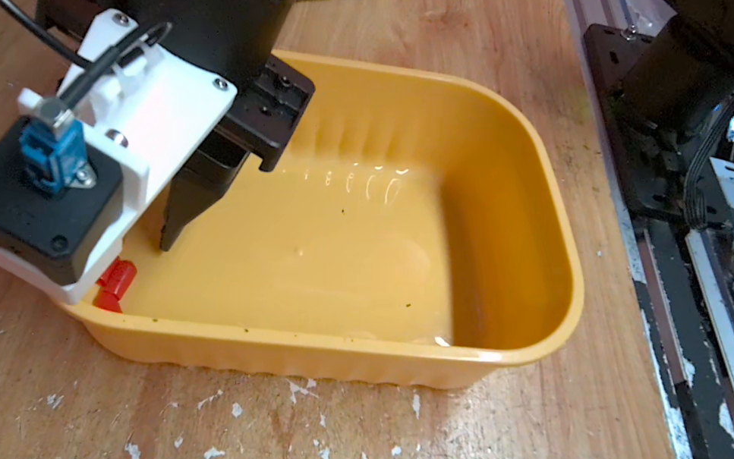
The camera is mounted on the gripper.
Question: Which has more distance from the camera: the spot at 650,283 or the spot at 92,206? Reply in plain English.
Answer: I'd go with the spot at 650,283.

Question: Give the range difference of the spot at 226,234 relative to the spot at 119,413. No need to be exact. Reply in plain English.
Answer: My estimate is 7 cm.

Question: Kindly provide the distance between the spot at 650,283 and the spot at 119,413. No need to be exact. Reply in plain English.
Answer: 33 cm

